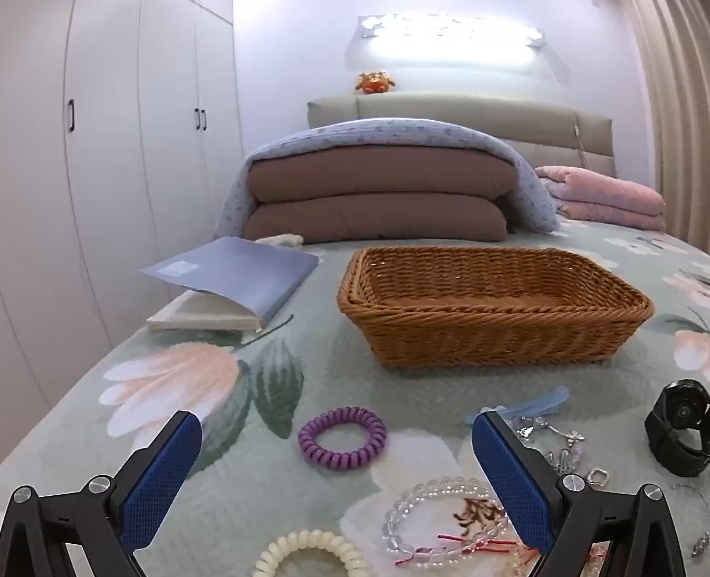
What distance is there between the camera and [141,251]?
3.655ft

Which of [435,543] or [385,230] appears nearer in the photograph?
[435,543]

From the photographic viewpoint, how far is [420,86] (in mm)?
1681

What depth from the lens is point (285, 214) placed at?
0.73 meters

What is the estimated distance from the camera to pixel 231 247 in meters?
0.52

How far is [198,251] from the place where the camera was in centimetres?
46.2

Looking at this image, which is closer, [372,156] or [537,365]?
[537,365]

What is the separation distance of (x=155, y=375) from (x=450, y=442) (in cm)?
27.2

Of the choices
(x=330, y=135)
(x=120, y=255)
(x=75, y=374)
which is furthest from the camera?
(x=120, y=255)

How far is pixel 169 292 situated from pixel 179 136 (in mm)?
771

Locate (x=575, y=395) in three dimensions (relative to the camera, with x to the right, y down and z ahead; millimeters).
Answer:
(176, 79, 203)

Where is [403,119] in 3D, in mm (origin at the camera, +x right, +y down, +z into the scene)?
(115, -394, 682)

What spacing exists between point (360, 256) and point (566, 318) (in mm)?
217

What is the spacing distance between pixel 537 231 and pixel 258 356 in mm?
808

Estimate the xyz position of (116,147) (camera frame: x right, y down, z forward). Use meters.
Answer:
(-0.897, -0.572, 0.921)

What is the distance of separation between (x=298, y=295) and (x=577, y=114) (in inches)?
80.71

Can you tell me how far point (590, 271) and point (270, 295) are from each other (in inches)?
15.32

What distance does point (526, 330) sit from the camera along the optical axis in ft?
0.71

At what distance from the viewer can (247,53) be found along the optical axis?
170.3 centimetres

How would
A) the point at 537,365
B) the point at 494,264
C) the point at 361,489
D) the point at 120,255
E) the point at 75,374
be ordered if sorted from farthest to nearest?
the point at 120,255
the point at 75,374
the point at 494,264
the point at 537,365
the point at 361,489

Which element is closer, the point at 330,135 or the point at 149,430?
the point at 149,430

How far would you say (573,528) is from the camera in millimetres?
43

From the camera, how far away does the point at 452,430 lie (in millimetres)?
192
